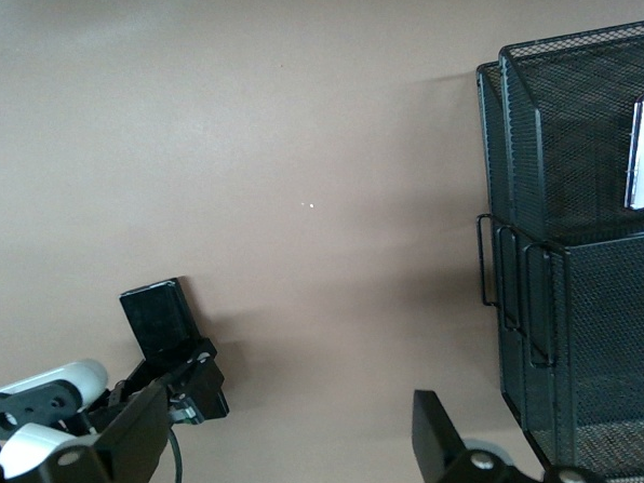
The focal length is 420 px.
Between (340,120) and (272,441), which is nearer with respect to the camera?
(340,120)

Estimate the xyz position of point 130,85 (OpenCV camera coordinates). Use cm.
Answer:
(-18.5, -15.0, 40.3)

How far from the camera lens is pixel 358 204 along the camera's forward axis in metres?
0.409

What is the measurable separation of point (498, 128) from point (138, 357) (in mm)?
430

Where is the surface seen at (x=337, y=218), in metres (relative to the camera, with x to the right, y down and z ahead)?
(0.015, -0.022, 0.413)

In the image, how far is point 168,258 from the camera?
43.4cm

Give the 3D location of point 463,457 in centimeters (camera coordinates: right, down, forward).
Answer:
(3.6, 5.6, 10.6)

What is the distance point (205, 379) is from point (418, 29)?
37.0 centimetres

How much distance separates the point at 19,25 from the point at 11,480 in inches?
17.75

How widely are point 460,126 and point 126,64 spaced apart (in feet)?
1.057

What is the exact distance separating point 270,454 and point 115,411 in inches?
8.13

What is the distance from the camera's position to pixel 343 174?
0.405 meters

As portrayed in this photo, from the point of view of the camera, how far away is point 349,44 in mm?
382

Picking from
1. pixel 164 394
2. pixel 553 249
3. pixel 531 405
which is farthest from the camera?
pixel 531 405

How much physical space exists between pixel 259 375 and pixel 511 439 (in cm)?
28.0

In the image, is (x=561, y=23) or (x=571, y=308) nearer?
(x=571, y=308)

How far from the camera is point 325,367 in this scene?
17.49 inches

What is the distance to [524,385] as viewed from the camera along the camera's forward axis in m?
0.351

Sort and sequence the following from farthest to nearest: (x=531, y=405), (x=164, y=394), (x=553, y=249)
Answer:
1. (x=531, y=405)
2. (x=553, y=249)
3. (x=164, y=394)

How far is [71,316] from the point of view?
45.5 cm

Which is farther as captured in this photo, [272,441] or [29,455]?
[272,441]

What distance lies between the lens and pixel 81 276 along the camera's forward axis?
445mm

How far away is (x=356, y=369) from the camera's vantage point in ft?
1.450
